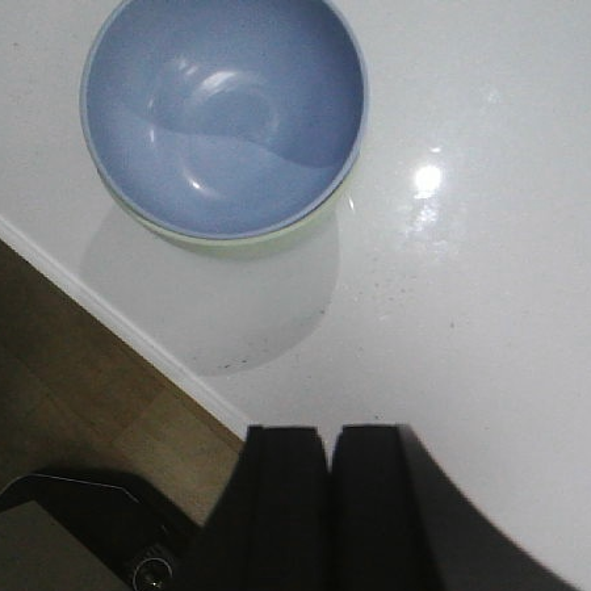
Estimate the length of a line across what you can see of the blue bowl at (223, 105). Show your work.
Physical span ≈ 13.2 cm
Edge pixels: (82, 121), (363, 121)
Apparent span = 363 − 82 = 281 px
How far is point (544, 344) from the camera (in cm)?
33.9
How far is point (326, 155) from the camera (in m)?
0.336
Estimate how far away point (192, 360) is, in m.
0.337
